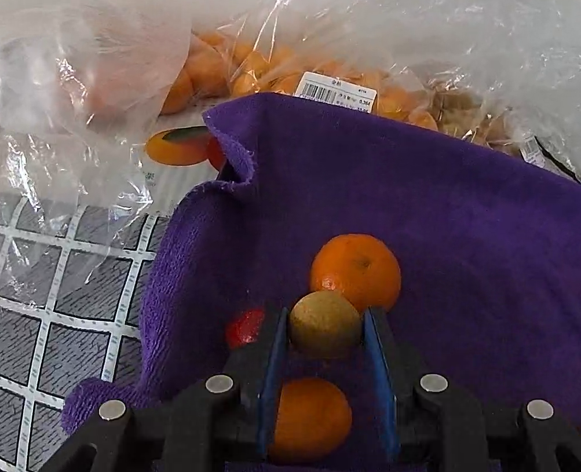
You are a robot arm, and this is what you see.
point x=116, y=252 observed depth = 6 inches
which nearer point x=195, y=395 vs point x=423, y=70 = point x=195, y=395
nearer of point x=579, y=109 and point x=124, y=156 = point x=124, y=156
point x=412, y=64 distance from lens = 10 inches
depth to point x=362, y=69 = 10 inches
